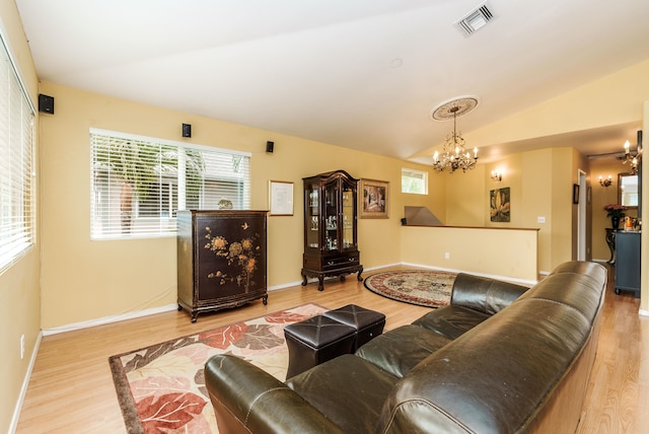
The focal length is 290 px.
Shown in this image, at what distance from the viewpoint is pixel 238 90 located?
321 cm

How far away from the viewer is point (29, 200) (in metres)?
2.35

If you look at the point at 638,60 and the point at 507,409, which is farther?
the point at 638,60

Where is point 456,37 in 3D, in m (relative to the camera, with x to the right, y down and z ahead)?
(1.29, -1.75, 2.84)

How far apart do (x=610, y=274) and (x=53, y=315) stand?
8.37m

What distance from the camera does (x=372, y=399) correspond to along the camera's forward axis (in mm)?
1213

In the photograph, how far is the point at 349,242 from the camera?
4898 millimetres

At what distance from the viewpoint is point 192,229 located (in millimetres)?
3109

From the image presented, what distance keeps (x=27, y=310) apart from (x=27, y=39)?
6.58 ft

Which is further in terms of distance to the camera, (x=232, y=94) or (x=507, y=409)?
(x=232, y=94)

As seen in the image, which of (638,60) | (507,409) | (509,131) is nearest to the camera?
(507,409)

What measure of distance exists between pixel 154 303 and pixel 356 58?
3473mm

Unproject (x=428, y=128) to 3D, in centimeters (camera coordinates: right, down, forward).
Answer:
(176, -150, 495)

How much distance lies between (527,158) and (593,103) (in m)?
1.62

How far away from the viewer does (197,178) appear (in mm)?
3693

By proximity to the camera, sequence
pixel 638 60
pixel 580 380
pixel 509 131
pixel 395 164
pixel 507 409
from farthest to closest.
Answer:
pixel 395 164 > pixel 509 131 > pixel 638 60 > pixel 580 380 > pixel 507 409

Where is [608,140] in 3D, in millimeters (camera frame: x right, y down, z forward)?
(4642, -1249, 4762)

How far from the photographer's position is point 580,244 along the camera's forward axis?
19.7 ft

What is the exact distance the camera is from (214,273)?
127 inches

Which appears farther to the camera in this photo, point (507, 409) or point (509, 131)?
point (509, 131)

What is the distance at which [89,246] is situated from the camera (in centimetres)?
298

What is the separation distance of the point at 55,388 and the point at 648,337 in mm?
4915

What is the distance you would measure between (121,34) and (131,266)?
2.24 meters
